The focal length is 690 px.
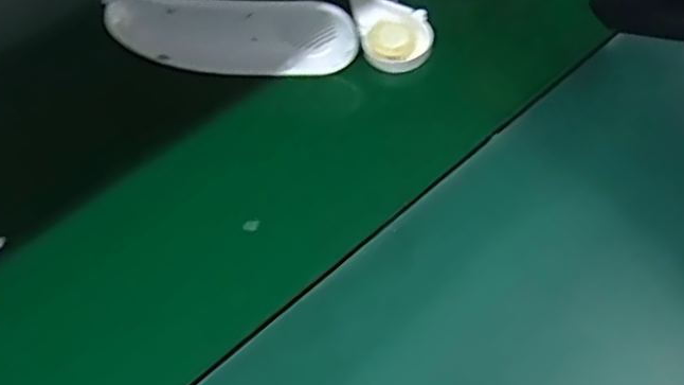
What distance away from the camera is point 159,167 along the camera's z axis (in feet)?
1.53

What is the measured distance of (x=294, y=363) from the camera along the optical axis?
459 mm

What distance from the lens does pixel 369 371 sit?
1.510 ft

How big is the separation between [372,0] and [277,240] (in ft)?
0.59

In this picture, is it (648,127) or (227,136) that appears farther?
(227,136)

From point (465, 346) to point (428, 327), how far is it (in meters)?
0.03

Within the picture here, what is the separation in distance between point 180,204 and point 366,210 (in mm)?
126

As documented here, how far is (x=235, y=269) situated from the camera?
47.0cm

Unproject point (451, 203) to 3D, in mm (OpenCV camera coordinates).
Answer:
(72, 7, 454)

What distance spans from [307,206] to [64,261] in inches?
6.21

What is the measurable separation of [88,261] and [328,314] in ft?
0.52

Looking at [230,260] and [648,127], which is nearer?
[648,127]

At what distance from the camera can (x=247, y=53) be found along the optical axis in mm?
463

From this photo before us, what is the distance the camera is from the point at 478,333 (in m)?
0.45

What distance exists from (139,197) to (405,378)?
8.26 inches

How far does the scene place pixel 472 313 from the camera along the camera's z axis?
1.483 feet

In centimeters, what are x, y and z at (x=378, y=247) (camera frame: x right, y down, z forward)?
(2.4, 3.6, 46.6)

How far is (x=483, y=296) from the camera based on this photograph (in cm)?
45.0

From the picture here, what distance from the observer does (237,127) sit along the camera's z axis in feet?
1.55

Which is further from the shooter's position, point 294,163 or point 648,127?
point 294,163

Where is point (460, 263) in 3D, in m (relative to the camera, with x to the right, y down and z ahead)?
(0.077, 0.046, 0.454)
